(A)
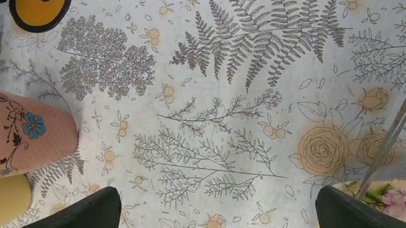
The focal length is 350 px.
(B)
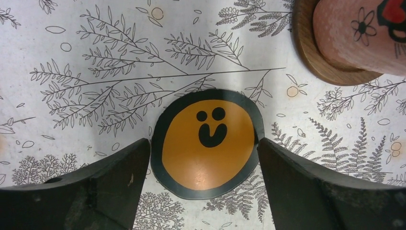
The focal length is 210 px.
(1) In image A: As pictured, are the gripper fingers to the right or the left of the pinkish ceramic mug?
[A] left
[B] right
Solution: B
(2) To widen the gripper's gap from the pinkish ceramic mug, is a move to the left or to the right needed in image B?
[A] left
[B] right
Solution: A
